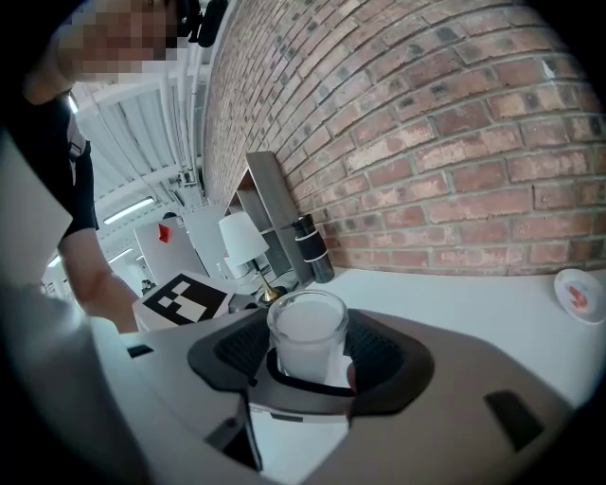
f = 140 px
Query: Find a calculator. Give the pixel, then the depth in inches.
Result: I can't answer that: there isn't a calculator in the photo.
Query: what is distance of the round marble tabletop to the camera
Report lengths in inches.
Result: This photo doesn't show any round marble tabletop.
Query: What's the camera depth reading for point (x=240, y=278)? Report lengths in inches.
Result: Around 40.2 inches
